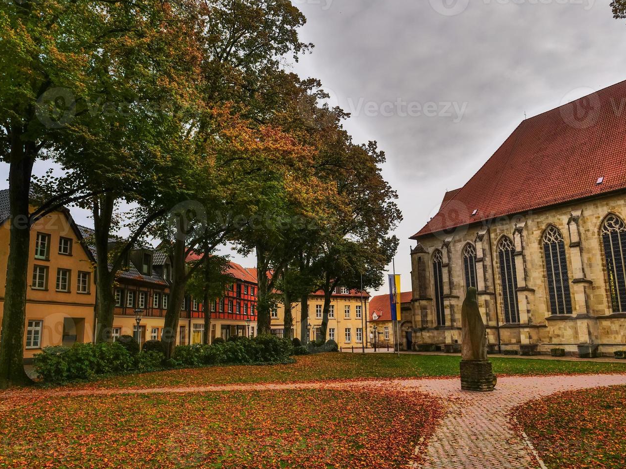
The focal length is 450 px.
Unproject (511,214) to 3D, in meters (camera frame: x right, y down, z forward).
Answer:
(13.50, -1.34, 30.43)

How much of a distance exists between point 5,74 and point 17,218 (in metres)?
4.20

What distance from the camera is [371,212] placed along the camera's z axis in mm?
30473

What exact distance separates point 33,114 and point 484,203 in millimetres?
29122

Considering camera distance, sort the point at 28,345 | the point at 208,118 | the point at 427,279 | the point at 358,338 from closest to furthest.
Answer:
the point at 208,118
the point at 28,345
the point at 427,279
the point at 358,338

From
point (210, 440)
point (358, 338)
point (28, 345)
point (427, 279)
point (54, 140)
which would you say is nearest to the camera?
point (210, 440)

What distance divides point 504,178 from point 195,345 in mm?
24804

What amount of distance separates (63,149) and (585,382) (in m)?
18.1

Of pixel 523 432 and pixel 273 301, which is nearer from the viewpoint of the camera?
pixel 523 432

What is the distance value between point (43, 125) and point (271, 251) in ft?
52.9

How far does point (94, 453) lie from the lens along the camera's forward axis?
604 cm

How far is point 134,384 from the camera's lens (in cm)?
1369

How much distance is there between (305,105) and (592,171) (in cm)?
1797

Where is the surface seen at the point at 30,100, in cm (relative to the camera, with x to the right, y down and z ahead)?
(-736, -350, 1165)

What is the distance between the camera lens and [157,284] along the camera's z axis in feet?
121

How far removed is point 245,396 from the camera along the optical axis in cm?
1109

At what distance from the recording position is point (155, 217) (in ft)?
59.1

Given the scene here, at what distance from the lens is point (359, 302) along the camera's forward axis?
62.9 meters

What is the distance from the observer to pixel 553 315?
1082 inches

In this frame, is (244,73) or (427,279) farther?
(427,279)

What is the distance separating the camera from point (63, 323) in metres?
27.9

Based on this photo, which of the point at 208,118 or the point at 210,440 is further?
the point at 208,118

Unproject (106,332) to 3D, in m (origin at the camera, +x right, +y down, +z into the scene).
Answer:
(-8.18, 3.86, 17.65)
